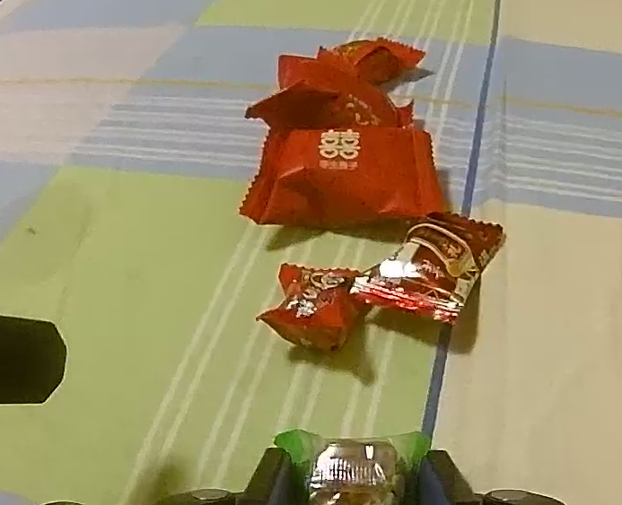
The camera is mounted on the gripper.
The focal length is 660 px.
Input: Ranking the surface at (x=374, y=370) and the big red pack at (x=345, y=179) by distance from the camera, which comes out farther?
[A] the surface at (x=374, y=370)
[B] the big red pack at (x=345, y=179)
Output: [B]
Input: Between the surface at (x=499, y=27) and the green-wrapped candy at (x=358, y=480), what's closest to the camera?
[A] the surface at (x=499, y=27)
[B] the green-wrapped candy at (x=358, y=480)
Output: [B]
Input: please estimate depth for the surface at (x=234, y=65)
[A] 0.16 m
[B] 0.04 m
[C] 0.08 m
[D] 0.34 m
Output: [D]
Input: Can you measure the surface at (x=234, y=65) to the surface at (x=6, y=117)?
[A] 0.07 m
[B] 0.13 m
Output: [B]
